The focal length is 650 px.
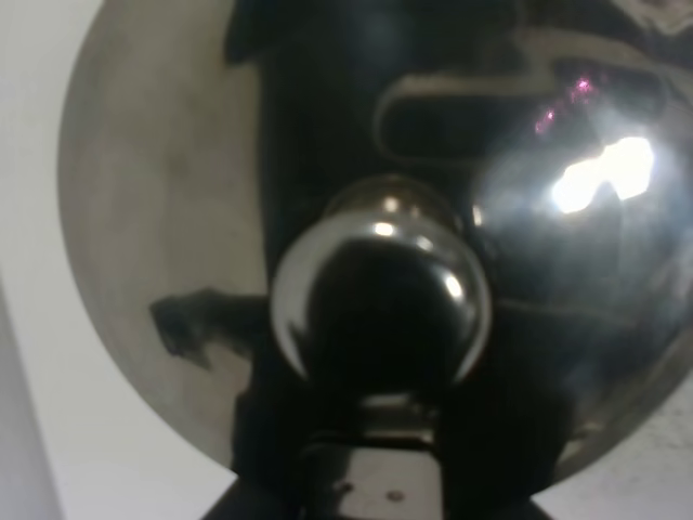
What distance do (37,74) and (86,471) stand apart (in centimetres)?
22.0

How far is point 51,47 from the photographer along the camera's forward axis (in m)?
0.264

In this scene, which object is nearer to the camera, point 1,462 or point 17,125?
point 17,125

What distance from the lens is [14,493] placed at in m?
0.417

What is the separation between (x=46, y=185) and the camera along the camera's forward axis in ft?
0.973

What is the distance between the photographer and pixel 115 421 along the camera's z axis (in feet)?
1.120

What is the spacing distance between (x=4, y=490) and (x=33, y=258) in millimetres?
188

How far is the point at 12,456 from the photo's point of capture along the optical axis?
0.401m

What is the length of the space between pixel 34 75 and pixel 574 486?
264 millimetres

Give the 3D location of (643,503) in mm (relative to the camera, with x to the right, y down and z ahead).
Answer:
(96, 79, 218)

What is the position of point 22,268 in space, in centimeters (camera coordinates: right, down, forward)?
(-16.3, 0.2, 32.8)

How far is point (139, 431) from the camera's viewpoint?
0.335 m

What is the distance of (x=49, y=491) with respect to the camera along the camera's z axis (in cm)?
40.0

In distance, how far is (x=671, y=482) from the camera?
0.211 meters

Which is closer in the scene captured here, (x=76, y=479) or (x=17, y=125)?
(x=17, y=125)

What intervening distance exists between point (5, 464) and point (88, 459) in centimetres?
7.7

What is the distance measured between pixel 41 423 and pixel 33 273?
0.333 feet

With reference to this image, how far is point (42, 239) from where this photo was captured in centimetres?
31.3

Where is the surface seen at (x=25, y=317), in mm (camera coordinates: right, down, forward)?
(-170, 28, 344)

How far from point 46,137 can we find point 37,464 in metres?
0.214
